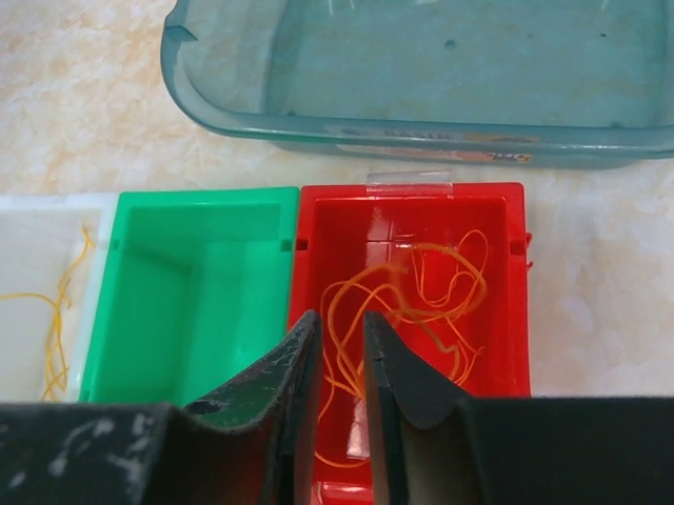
is the camera less than 0.35 metres away from pixel [17, 26] Answer: no
i need the depth for pixel [489, 409] Answer: 0.03 metres
Kindly provide the distance between pixel [489, 409] and pixel [326, 37]. Answer: 0.40 metres
From the camera, how far is pixel [326, 37]? Answer: 0.38 metres
Tell me the distance from the viewpoint to pixel [607, 188]. Answer: 0.29 metres
Pixel [542, 185] — depth? Answer: 0.30 metres
In this picture, how far from the camera is pixel [636, 385]? Answer: 0.26 metres
